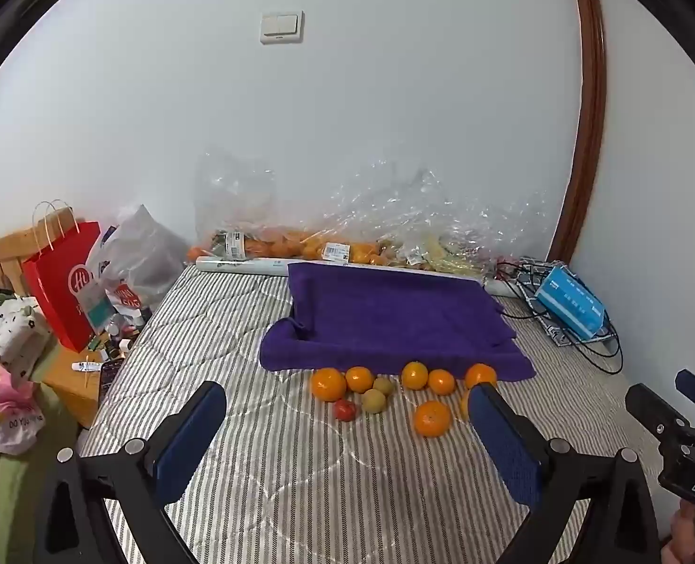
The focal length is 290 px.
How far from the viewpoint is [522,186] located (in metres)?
0.628

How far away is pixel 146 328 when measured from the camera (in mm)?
390

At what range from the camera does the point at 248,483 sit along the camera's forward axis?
0.720 feet

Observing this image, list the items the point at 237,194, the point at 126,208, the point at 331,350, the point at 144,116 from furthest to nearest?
the point at 126,208
the point at 144,116
the point at 237,194
the point at 331,350

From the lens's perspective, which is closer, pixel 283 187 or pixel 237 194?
pixel 237 194

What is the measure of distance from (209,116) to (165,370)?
0.525 m

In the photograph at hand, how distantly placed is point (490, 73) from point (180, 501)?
90.5cm

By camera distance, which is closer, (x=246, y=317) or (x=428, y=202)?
(x=246, y=317)

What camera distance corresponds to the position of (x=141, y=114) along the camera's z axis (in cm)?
47.5

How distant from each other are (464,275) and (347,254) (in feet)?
0.777

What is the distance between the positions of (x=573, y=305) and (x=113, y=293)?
1.027 metres

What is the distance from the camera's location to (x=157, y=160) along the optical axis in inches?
21.42

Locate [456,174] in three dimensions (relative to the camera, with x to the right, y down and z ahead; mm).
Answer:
(253, -255, 615)

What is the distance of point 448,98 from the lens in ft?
1.710

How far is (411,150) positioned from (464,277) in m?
0.298

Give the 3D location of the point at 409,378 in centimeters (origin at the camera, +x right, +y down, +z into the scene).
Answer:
(7.6, 11.9, 33.7)

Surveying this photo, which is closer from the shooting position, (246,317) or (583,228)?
(246,317)

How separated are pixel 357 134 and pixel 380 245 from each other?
0.249 meters

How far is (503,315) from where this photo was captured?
50.1 cm

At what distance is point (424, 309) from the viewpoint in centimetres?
49.0

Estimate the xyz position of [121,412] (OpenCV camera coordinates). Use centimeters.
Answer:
(-28.3, 15.7, 25.1)

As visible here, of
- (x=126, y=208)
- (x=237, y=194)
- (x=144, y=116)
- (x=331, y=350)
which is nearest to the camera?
(x=331, y=350)

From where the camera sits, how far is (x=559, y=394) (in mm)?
336
